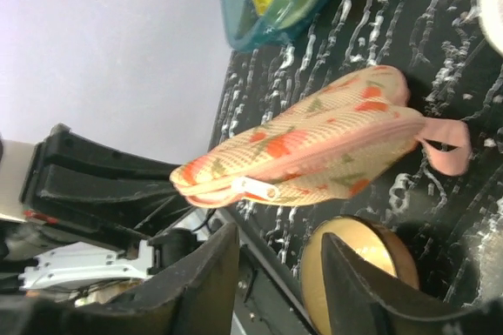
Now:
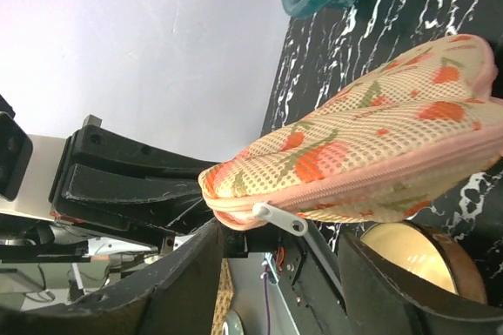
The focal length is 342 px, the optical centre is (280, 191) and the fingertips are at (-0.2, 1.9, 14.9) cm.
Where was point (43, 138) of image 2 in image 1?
[15, 143]
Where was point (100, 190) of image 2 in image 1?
[75, 189]
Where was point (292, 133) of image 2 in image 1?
[255, 133]
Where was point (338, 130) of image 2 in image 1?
[294, 125]
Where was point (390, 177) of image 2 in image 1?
[340, 149]
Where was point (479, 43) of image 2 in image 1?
[394, 71]
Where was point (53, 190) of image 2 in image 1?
[24, 192]
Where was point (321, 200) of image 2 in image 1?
[289, 170]
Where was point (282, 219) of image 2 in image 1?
[258, 188]
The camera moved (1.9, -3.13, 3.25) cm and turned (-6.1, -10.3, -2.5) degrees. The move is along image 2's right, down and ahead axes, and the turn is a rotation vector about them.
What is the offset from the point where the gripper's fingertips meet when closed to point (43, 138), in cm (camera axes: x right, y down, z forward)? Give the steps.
Match in image 1: (15, 143)
Lens distortion: small
With the camera's turn undone = (15, 143) rotated by (6.1, 10.3, 2.5) degrees = (101, 103)
Parallax in x = 101 - 43 = 58 px
Pixels from centre = 101 - 280 = -179 px
Depth = (focal length · move right - pixels from centre · move ahead) / parallax = (342 · 1.9 - (-179) · 3.25) / 58 = (649.8 - (-581.75)) / 58 = 1231.55 / 58 = 21.2 cm
Right of the camera ≈ -14.9 cm
Down from the camera ≈ -3.3 cm
Offset = (right, down, depth) - fingertips = (-14.9, -3.3, 21.2) - (-0.2, 1.9, 14.9) = (-14.7, -5.2, 6.3) cm
Between the fingers? no
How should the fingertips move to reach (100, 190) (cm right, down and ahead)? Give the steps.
Match in image 1: (75, 189)
Lens distortion: small
With the camera's turn undone = (75, 189) rotated by (6.1, 10.3, 2.5) degrees = (151, 147)
Parallax in x = 151 - 100 = 51 px
Pixels from centre = 151 - 280 = -129 px
Depth = (focal length · move right - pixels from centre · move ahead) / parallax = (342 · 1.9 - (-129) · 3.25) / 51 = (649.8 - (-419.25)) / 51 = 1069.05 / 51 = 21.0 cm
Right of the camera = (x - centre x) · depth / focal length = (100 - 280) · 21.0 / 342 = -11.1 cm
Down from the camera = (y - centre y) · depth / focal length = (190 - 191) · 21.0 / 342 = -0.1 cm
Offset = (right, down, depth) - fingertips = (-11.1, -0.1, 21.0) - (-0.2, 1.9, 14.9) = (-10.9, -2.0, 6.1) cm
Between the fingers? no
